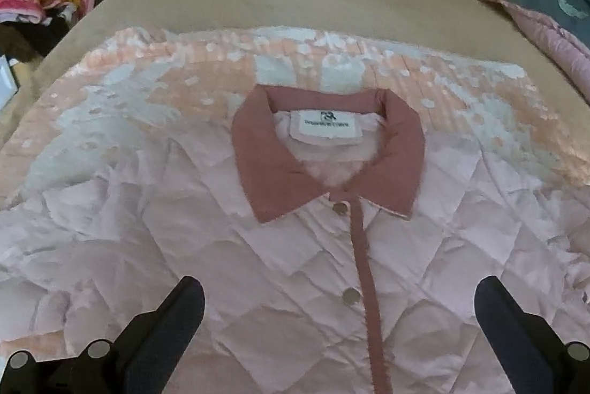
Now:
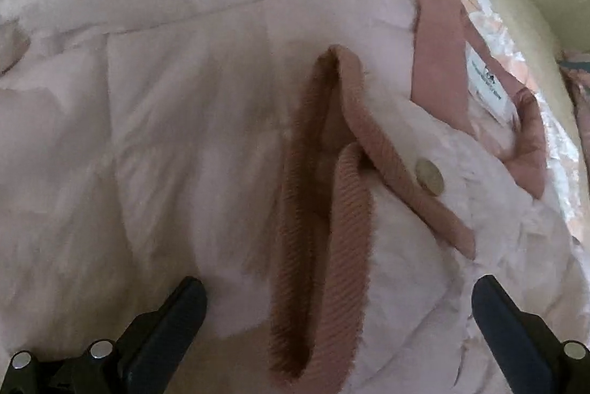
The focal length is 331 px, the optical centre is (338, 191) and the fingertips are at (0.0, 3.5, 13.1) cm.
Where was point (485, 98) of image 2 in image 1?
[333, 136]
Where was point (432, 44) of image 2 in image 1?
[247, 153]
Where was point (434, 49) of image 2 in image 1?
[250, 155]
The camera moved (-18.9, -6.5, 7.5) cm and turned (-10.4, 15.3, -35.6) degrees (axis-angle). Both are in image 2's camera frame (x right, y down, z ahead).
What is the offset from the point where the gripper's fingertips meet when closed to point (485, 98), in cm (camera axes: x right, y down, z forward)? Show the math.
Match in image 1: (333, 136)
Lens distortion: too large to triangulate
Estimated depth ≈ 29.0 cm
Right of the camera ≈ 14.3 cm
Down from the camera ≈ -9.0 cm
Offset = (right, down, depth) - fingertips = (14.3, -9.0, 29.0) - (0.0, 3.5, 13.1) = (14.3, -12.5, 15.9) cm
Between the fingers? no
